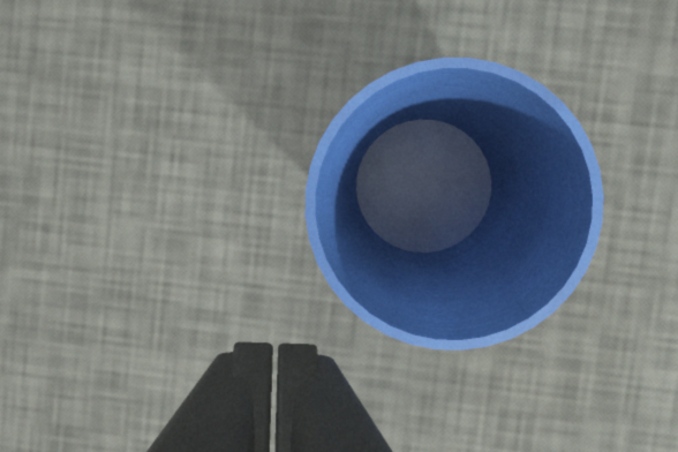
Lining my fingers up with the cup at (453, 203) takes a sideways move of 6.8 centimetres to the right.
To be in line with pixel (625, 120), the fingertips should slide 13.6 centimetres to the right.
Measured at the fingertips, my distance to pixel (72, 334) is 23.5 centimetres.
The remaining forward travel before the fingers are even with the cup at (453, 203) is 18.3 centimetres.
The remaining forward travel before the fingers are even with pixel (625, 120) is 19.4 centimetres.
